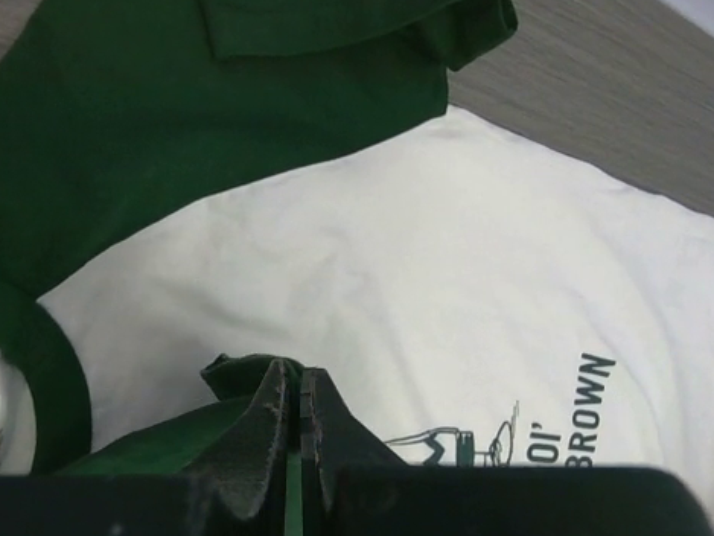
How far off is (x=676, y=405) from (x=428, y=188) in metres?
0.296

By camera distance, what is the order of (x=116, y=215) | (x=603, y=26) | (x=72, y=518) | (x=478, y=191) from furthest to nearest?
(x=603, y=26), (x=478, y=191), (x=116, y=215), (x=72, y=518)

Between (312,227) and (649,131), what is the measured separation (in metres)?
0.304

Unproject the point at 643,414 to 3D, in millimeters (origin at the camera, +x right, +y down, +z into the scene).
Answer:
(225, 116, 480)

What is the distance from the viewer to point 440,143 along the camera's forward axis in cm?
38.5

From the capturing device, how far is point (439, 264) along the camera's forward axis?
0.383 metres

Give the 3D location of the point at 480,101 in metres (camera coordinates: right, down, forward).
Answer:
(0.080, -0.109, 0.404)

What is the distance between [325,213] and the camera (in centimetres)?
34.4

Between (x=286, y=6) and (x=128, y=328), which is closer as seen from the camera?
(x=128, y=328)

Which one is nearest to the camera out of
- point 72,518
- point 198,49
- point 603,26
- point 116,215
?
point 72,518

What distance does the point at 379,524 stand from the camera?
0.107ft

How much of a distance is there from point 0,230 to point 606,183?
1.319 feet

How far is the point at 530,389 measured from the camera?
421 mm

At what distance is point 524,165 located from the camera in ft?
1.375

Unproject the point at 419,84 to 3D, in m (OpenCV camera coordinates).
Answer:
(0.037, -0.110, 0.370)

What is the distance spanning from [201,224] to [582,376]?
0.985 ft

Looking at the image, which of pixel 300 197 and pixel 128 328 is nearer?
pixel 128 328

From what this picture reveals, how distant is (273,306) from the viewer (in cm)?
32.7

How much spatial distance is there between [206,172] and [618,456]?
0.376m

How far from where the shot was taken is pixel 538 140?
429mm

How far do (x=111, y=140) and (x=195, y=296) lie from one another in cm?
8.6

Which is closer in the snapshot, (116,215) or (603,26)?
(116,215)

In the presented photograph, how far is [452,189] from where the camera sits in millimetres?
389
